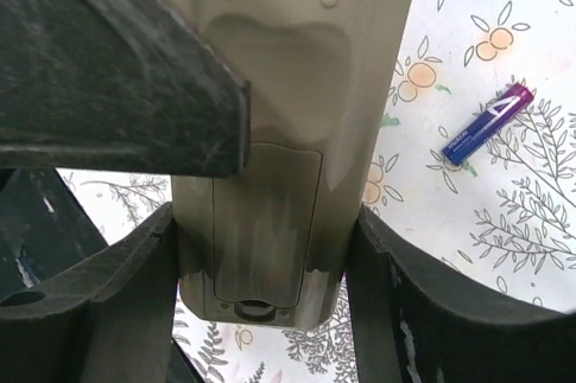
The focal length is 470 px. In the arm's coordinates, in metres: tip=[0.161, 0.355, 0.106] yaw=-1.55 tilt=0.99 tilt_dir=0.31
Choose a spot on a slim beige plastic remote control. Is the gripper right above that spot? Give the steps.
Slim beige plastic remote control: pixel (282, 77)
Spot straight below the gripper: (265, 213)
Error right in the picture ≈ 0.027 m
Error up in the picture ≈ 0.030 m
Picture right, in the arm's axes = (cos(yaw), sin(yaw)) = (cos(-1.55), sin(-1.55)) = (0.021, -1.000)
Picture up, in the arm's axes = (-sin(yaw), cos(yaw)) = (1.000, 0.021)
Move = error right × picture right + error up × picture up = 0.027 × (0.021, -1.000) + 0.030 × (1.000, 0.021) = (0.031, -0.026) m
Goal = tip + move = (0.161, 0.355) + (0.031, -0.026) = (0.192, 0.329) m
Length of the move = √(0.031² + (-0.026)²) = 0.040 m
Lined up (within 0.02 m)? 0.040 ≥ 0.02, so no
